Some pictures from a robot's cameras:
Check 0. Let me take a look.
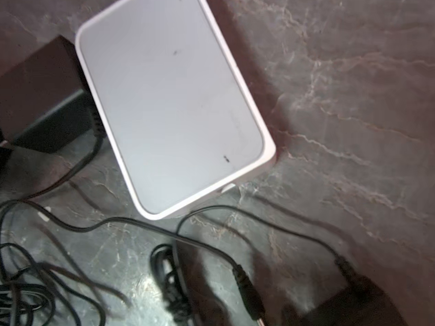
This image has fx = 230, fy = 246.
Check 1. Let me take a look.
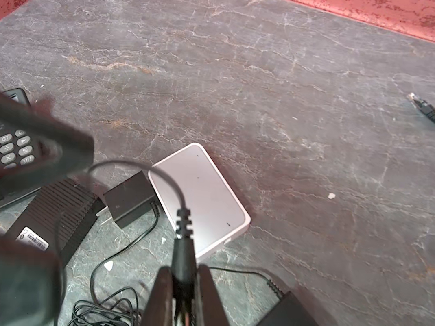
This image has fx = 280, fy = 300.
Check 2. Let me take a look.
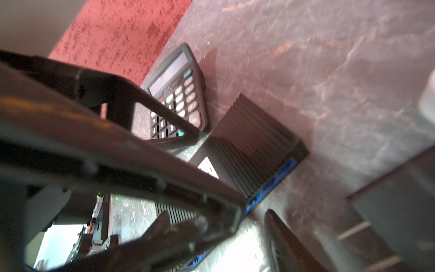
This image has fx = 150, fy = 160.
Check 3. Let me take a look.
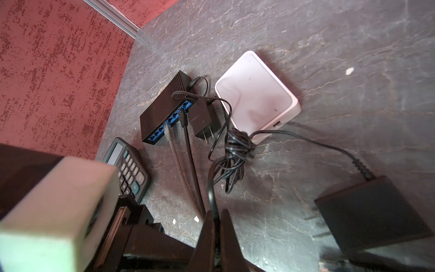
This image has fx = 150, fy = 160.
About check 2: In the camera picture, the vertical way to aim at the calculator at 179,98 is up.
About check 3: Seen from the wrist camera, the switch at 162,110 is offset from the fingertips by 98 mm to the left.
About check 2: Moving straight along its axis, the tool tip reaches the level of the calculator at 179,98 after 156 mm.
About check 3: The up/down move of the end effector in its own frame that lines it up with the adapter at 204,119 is 2 mm up.
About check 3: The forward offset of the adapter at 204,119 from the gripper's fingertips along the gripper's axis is 146 mm.
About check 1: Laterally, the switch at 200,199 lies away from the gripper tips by 25 mm to the right.
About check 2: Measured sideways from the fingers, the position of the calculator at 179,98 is 49 mm to the left.
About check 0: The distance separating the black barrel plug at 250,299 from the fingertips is 22 mm.
